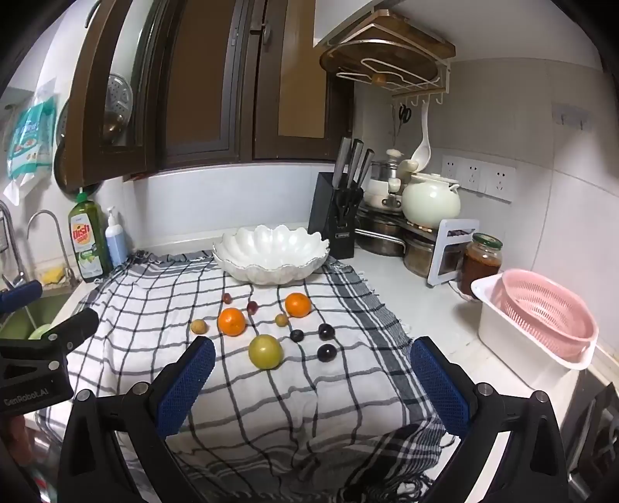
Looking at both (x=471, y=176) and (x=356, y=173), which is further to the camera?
(x=356, y=173)

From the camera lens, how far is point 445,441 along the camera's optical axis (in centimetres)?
19.0

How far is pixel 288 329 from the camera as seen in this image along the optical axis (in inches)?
15.05

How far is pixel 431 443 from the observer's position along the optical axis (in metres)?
0.188

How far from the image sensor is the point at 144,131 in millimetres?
440

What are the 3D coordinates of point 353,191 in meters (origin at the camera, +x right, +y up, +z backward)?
(0.098, 0.180, -0.548)

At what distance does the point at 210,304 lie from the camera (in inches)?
16.90

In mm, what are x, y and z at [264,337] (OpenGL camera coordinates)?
(-64, -94, -304)

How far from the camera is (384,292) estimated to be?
50.2cm

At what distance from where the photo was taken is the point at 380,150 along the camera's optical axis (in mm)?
747

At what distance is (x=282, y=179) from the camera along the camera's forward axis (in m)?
0.682

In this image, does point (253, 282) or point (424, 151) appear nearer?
point (253, 282)

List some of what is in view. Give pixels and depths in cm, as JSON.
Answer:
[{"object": "checked cloth", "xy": [271, 387], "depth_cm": 27.2}, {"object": "yellow-green round fruit", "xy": [265, 351], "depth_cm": 28.9}]

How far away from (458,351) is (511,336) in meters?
0.098

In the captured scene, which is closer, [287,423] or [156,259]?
[287,423]

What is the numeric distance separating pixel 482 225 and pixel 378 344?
45.8cm

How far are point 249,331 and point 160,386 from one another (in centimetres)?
31.7

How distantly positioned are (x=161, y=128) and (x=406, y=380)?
93.0 cm
